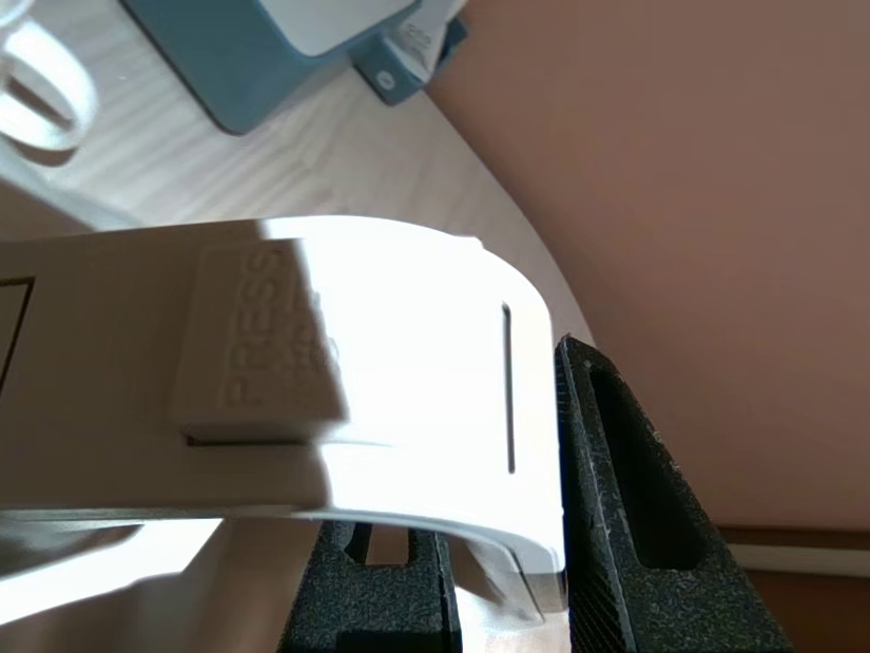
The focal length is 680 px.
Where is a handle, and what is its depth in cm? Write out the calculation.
Position in the image: (51, 75)
Edge pixels: (9, 72), (92, 122)
Size in pixels = sqrt((92 - 9)**2 + (122 - 72)**2) = 97 px
True size ~ 3.6 cm
Depth = focal length * true size / size in pixels = 680 * 3.6 / 97 = 25.2 cm
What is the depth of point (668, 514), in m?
0.087
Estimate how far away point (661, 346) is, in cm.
60.3
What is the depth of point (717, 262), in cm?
50.8
